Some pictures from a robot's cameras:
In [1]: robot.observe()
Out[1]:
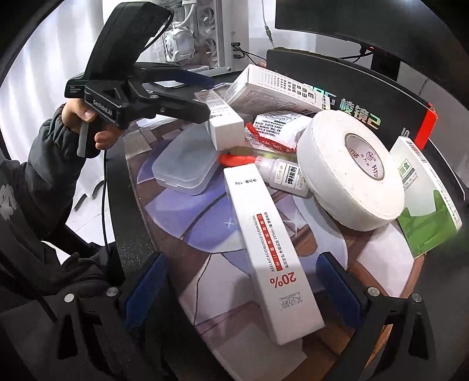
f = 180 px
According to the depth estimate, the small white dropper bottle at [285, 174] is 5.8 inches from the camera.
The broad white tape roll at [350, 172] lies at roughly 3.7 inches from the camera.
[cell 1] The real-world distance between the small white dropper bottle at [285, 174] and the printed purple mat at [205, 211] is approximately 2.9 inches.
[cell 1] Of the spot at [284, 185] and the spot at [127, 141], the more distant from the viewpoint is the spot at [127, 141].
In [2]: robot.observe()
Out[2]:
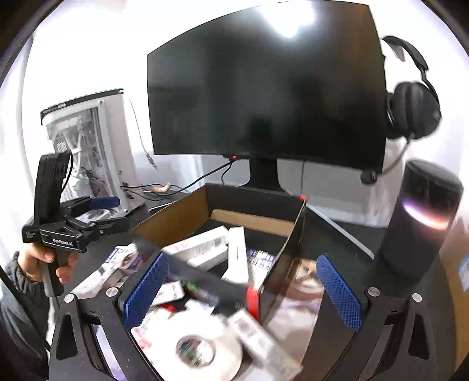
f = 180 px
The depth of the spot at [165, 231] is 13.3 inches.
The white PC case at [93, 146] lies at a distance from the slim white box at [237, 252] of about 23.0 inches.
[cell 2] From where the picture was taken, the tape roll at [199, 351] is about 6.5 inches away.
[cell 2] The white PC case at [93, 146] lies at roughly 16.9 inches from the camera.
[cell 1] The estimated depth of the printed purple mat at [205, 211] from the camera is 5.9 inches.
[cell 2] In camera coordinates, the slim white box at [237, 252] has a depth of 10.9 inches.
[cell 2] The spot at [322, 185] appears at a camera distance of 22.3 inches.
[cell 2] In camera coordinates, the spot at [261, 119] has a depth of 13.1 inches.
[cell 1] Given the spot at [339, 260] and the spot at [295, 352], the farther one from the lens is the spot at [339, 260].
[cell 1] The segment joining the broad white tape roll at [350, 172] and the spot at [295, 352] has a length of 4.7 inches.
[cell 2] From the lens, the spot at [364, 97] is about 8.8 inches away.
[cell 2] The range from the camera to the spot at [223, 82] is 12.9 inches.
